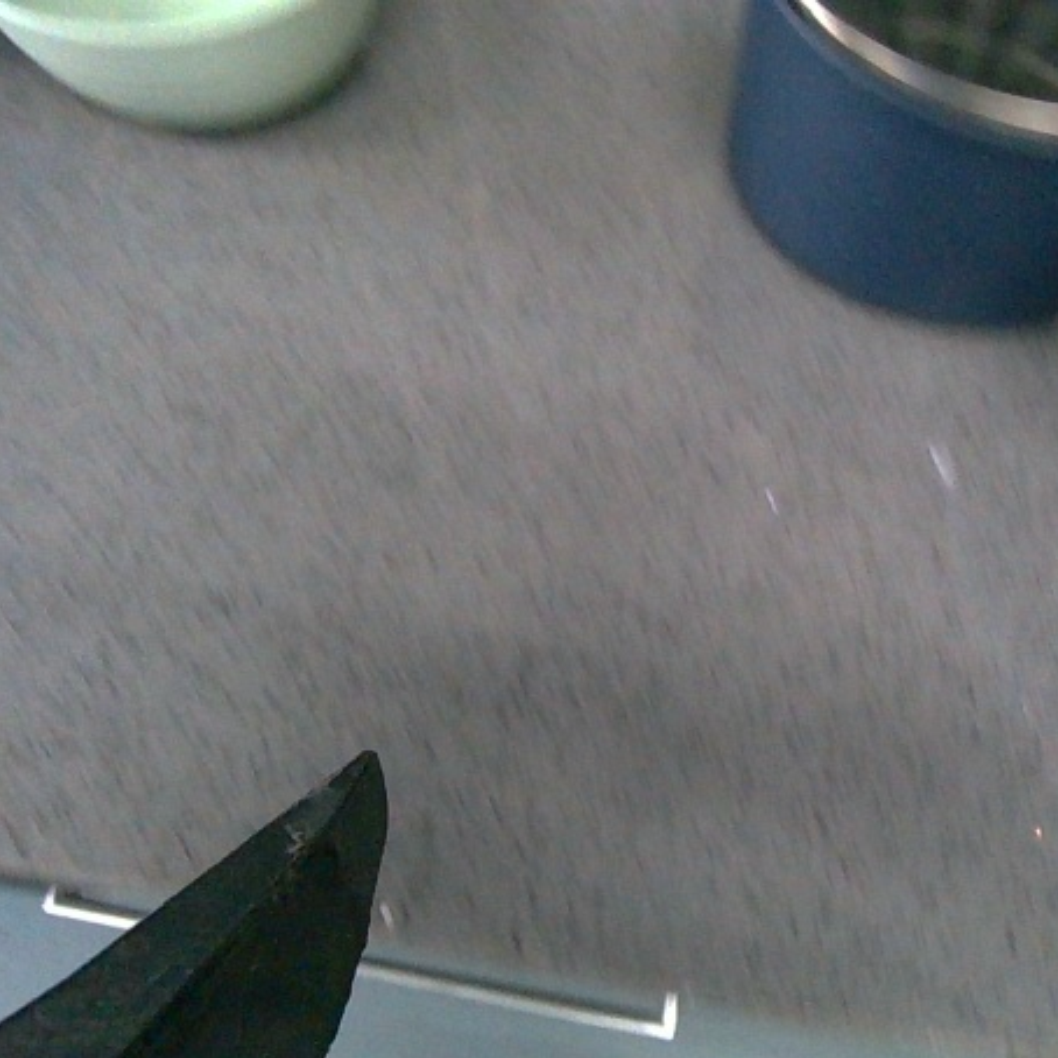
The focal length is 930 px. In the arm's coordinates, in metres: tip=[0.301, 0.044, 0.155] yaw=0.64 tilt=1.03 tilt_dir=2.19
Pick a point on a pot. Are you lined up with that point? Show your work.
Pot: at (965, 161)
Spot straight below the gripper: (675, 942)
Gap right in the picture ≈ 0.074 m
Gap up in the picture ≈ 0.193 m
Picture right, in the arm's axes = (cos(yaw), sin(yaw)) = (cos(0.64), sin(0.64)) = (0.802, 0.597)
Picture up, in the arm's axes = (-sin(yaw), cos(yaw)) = (-0.597, 0.802)
Move = gap right × picture right + gap up × picture up = 0.074 × (0.802, 0.597) + 0.193 × (-0.597, 0.802) = (-0.056, 0.199) m
Target = tip + move = (0.301, 0.044) + (-0.056, 0.199) = (0.245, 0.243) m
Distance to move = √((-0.056)² + 0.199²) = 0.207 m
Lined up (within 0.02 m)? 0.207 ≥ 0.02, so no
